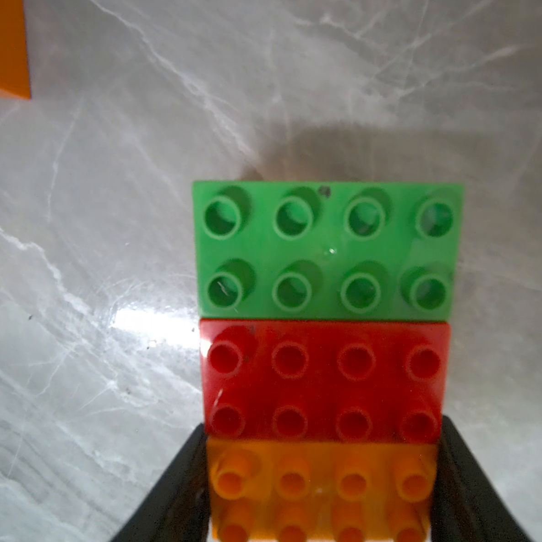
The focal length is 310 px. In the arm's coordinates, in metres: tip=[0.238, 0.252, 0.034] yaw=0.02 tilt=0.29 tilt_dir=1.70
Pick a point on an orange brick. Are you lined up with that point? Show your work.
Orange brick: pixel (321, 486)
Where the gripper would land: (300, 441)
Error right in the picture ≈ 0.006 m
Error up in the picture ≈ -0.001 m
Picture right, in the arm's axes = (cos(yaw), sin(yaw)) = (cos(0.02), sin(0.02)) = (1.000, 0.020)
Picture up, in the arm's axes = (-sin(yaw), cos(yaw)) = (-0.020, 1.000)
Move = error right * picture right + error up * picture up = 0.006 * (1.000, 0.020) + (-0.001) * (-0.020, 1.000) = (0.006, -0.001) m
New position = tip + move = (0.238, 0.252) + (0.006, -0.001) = (0.244, 0.251) m
Length of the move = sqrt(0.006^2 + (-0.001)^2) = 0.006 m
Lined up (within 0.02 m)? 0.006 < 0.02, so yes
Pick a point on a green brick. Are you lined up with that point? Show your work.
Green brick: pixel (330, 252)
Where the gripper would land: (300, 441)
Error right in the picture ≈ 0.007 m
Error up in the picture ≈ 0.057 m
Picture right, in the arm's axes = (cos(yaw), sin(yaw)) = (cos(0.02), sin(0.02)) = (1.000, 0.020)
Picture up, in the arm's axes = (-sin(yaw), cos(yaw)) = (-0.020, 1.000)
Move = error right * picture right + error up * picture up = 0.007 * (1.000, 0.020) + 0.057 * (-0.020, 1.000) = (0.006, 0.057) m
New position = tip + move = (0.238, 0.252) + (0.006, 0.057) = (0.244, 0.309) m
Length of the move = sqrt(0.006^2 + 0.057^2) = 0.057 m
Lined up (within 0.02 m)? 0.057 >= 0.02, so no
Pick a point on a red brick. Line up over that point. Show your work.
Red brick: pixel (324, 382)
Where the gripper would land: (300, 441)
Error right in the picture ≈ 0.007 m
Error up in the picture ≈ 0.027 m
Picture right, in the arm's axes = (cos(yaw), sin(yaw)) = (cos(0.02), sin(0.02)) = (1.000, 0.020)
Picture up, in the arm's axes = (-sin(yaw), cos(yaw)) = (-0.020, 1.000)
Move = error right * picture right + error up * picture up = 0.007 * (1.000, 0.020) + 0.027 * (-0.020, 1.000) = (0.006, 0.027) m
New position = tip + move = (0.238, 0.252) + (0.006, 0.027) = (0.244, 0.279) m
Length of the move = sqrt(0.006^2 + 0.027^2) = 0.028 m
Lined up before moving (within 0.02 m)? 0.028 >= 0.02, so no
